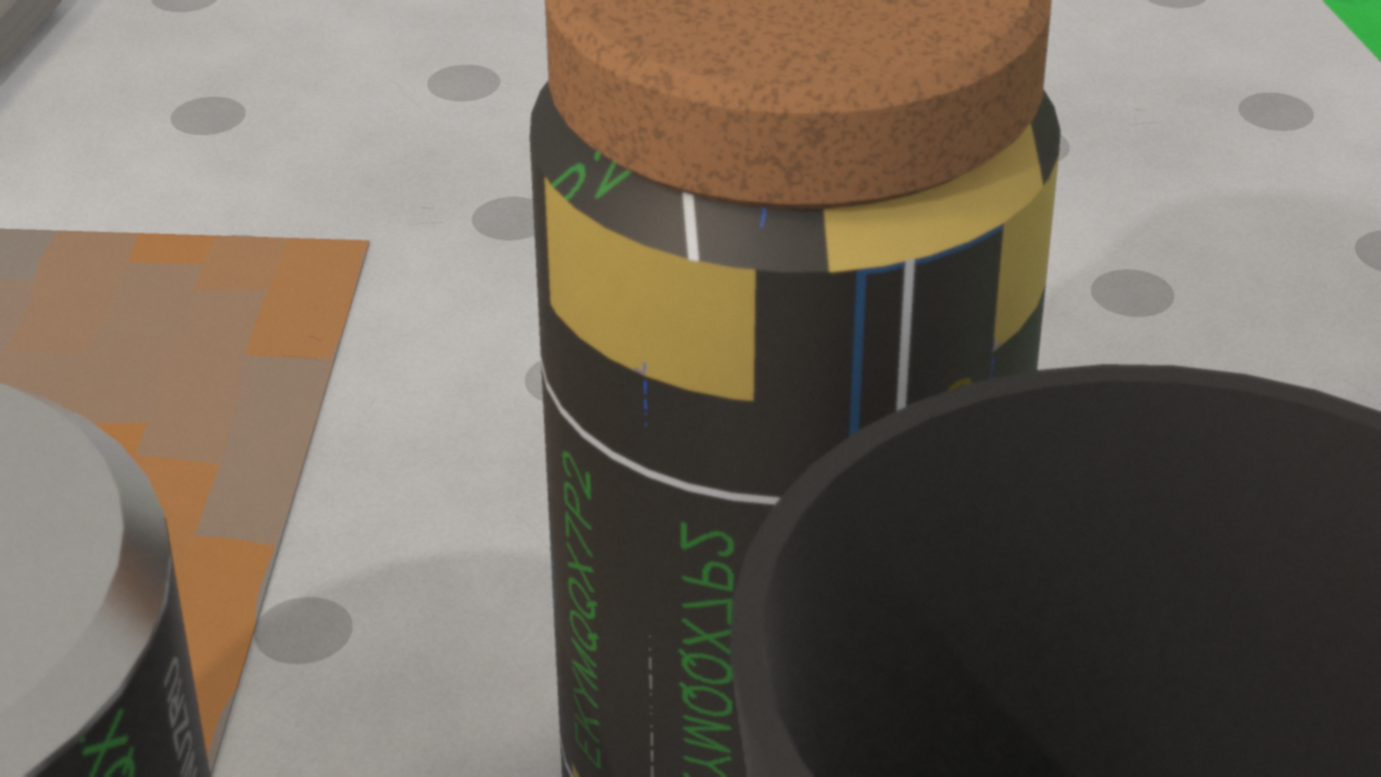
Q1. Nearer to camera: the spot at pixel 1340,389, or the spot at pixel 1353,412?
A1. The spot at pixel 1353,412.

Q2. How far would I have to move to get from the spot at pixel 749,366 to the spot at pixel 691,616 in a straight line?
A2. 4 centimetres.

Q3. Tell me how far into the scene the spot at pixel 980,488 sits, measured from the camera.
A3. 26 centimetres.

Q4. Where along the depth axis is the spot at pixel 691,616, counting from the camera?
A4. 30 centimetres.

